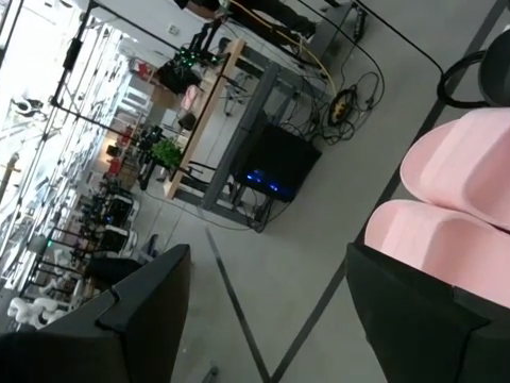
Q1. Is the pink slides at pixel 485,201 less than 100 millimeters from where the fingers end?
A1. no

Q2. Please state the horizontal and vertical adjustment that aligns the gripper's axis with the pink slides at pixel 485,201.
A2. 185 millimeters right, 40 millimeters down

